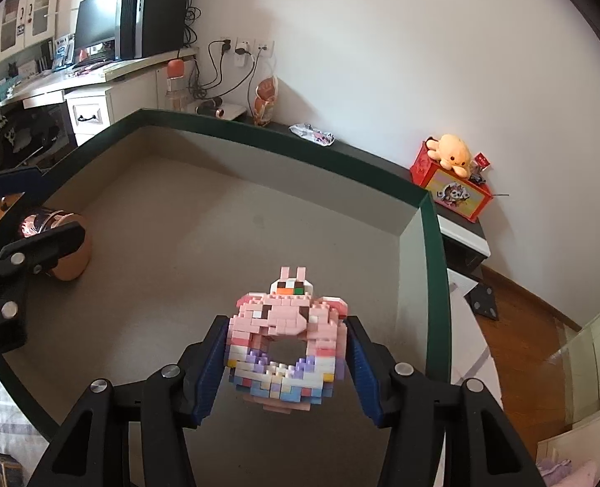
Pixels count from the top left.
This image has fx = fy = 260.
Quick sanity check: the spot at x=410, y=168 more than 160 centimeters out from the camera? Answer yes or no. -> no
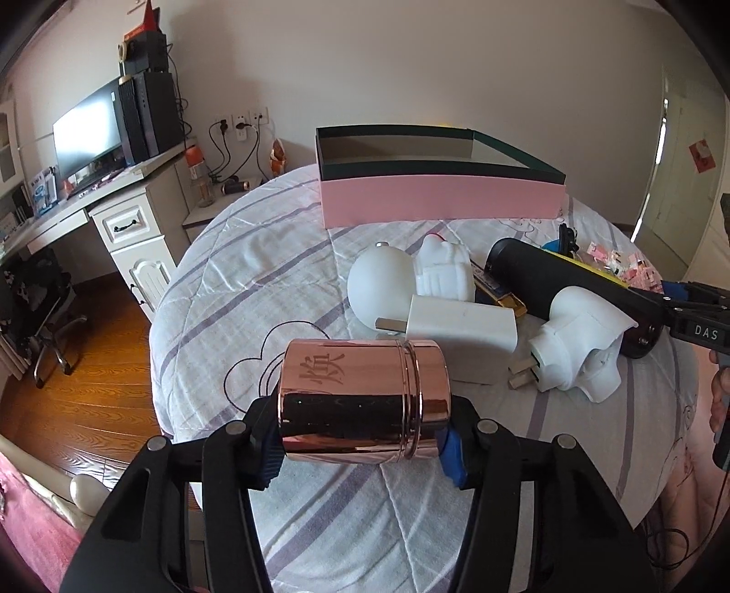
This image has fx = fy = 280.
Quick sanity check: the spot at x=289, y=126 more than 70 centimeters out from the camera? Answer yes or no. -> yes
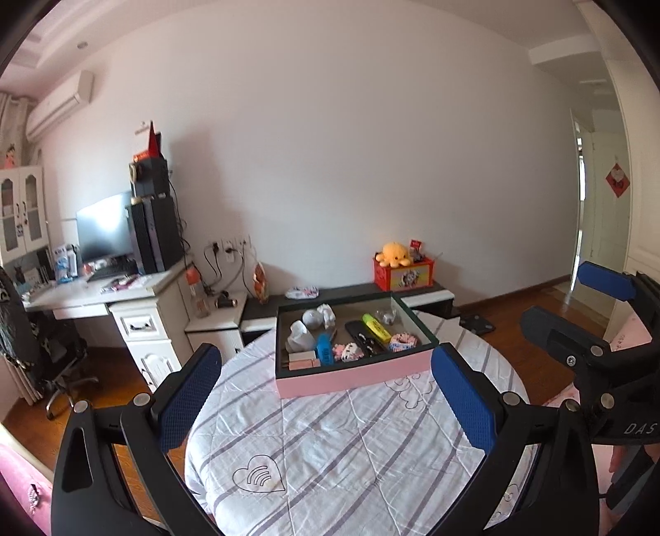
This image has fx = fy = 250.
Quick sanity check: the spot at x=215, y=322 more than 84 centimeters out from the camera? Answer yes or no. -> yes
